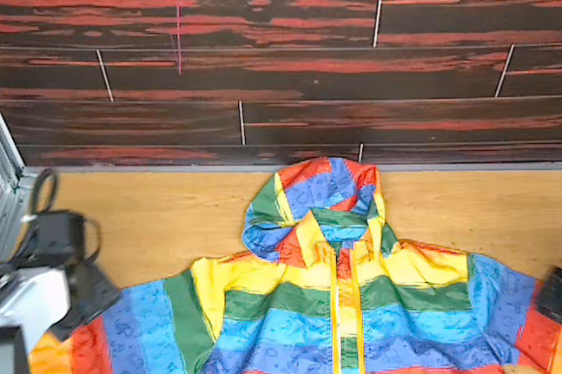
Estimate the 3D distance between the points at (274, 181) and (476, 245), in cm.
38.0
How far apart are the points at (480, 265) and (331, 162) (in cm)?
32.1
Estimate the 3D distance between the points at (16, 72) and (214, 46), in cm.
34.6
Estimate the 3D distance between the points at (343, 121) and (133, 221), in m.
0.429
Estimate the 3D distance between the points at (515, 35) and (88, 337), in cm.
83.1
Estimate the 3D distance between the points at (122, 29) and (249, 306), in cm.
48.6
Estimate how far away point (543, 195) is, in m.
1.189
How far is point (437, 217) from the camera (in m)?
1.153
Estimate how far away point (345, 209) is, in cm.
114.0
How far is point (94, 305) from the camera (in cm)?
86.7
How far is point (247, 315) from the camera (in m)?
1.014
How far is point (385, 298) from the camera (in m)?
1.028
